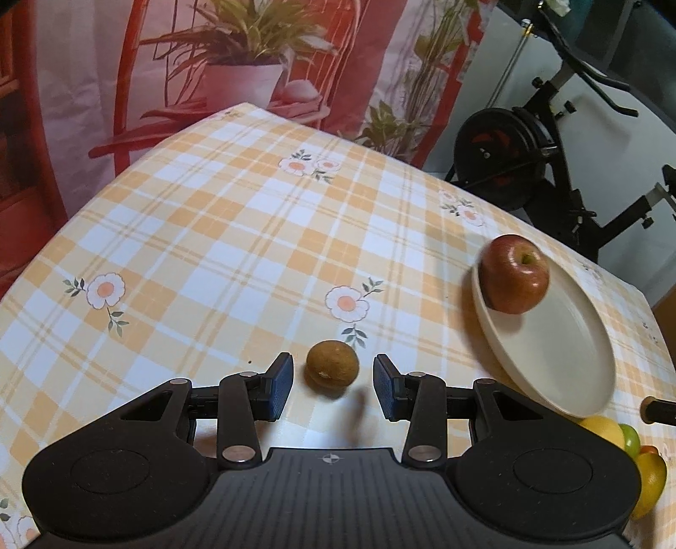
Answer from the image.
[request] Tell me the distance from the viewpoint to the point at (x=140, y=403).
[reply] Seen from the camera, the point at (x=140, y=403) lies at a depth of 7.7 centimetres.
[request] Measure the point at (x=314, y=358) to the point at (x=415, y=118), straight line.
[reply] The straight-line distance between the point at (x=314, y=358) and the point at (x=415, y=118) is 82.6 centimetres.
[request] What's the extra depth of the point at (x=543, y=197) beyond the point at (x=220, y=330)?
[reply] The distance from the camera to the point at (x=543, y=197) exceeds that to the point at (x=220, y=330) by 86.7 centimetres.
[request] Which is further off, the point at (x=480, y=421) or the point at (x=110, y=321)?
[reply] Ranking the point at (x=480, y=421) and the point at (x=110, y=321) by depth, the farther comes out as the point at (x=110, y=321).
